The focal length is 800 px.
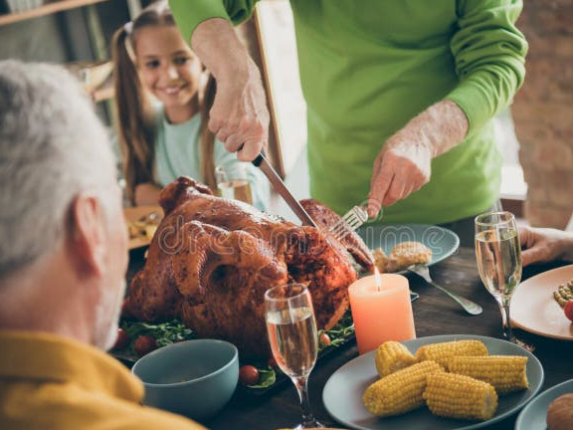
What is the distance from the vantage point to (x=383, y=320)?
1.50m

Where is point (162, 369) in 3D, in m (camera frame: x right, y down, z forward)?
(-0.23, 0.29, 1.52)

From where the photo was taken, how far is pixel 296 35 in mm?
2431

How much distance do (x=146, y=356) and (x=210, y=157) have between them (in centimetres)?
177

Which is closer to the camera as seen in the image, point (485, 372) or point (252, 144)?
point (485, 372)

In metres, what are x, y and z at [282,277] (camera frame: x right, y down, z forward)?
(-0.01, 0.12, 1.56)

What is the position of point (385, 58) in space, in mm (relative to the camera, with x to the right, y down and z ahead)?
(281, -444, 2275)

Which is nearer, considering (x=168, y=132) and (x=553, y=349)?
(x=553, y=349)

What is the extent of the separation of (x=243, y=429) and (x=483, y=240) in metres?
0.54

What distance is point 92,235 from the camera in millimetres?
889

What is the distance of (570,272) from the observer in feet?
5.59

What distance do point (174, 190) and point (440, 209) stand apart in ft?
2.59

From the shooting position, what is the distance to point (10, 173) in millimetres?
815

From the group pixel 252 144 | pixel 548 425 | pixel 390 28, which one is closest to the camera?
pixel 548 425

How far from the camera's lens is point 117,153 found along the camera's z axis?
5461 mm

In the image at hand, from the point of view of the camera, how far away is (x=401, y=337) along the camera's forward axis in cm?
152

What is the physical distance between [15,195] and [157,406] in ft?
2.26

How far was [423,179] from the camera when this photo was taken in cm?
182

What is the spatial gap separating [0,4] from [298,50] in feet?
9.60

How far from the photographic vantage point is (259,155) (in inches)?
74.1

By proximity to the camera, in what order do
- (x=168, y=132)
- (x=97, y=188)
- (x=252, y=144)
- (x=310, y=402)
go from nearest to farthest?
(x=97, y=188)
(x=310, y=402)
(x=252, y=144)
(x=168, y=132)

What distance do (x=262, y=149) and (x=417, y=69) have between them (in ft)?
2.04
